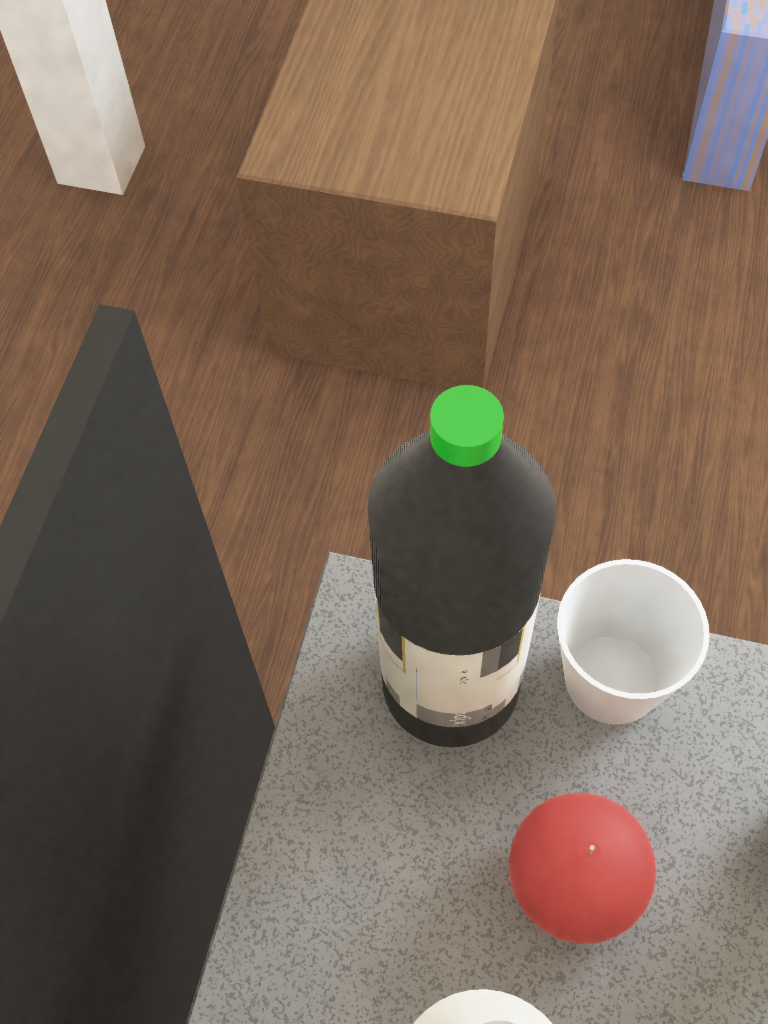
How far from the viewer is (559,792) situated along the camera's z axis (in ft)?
2.415

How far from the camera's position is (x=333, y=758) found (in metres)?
0.750

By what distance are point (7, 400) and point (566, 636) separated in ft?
4.468

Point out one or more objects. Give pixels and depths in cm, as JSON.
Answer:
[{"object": "bottle", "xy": [458, 569], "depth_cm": 54.0}]

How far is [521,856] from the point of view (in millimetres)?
663

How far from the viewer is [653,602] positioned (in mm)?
736

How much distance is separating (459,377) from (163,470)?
1130 millimetres

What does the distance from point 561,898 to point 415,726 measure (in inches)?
5.55

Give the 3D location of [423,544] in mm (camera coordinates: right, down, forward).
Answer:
(18, 14, 538)

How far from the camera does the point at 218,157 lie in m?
2.101

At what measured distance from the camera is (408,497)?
1.754 ft

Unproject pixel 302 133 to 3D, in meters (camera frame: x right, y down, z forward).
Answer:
(-0.107, -0.495, 1.586)

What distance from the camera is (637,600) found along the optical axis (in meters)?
0.742

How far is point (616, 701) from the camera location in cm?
69.0

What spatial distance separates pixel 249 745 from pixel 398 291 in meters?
0.765

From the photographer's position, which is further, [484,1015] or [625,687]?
[625,687]

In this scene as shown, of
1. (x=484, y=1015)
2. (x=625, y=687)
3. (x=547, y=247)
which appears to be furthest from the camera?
(x=547, y=247)

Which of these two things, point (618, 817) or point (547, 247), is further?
point (547, 247)
